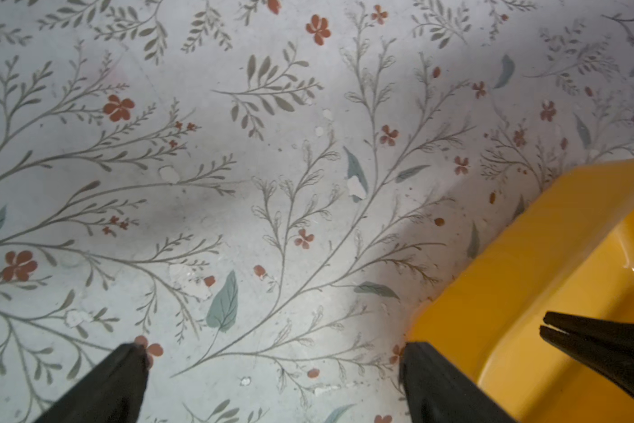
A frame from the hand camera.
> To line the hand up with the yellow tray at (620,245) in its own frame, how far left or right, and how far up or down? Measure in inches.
Move 11.6in right and 3.0in down.
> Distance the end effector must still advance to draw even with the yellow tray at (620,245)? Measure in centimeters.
Estimated 15.5cm.
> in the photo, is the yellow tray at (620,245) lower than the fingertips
No.
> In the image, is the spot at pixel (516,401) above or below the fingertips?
In the image, the spot at pixel (516,401) is below the fingertips.
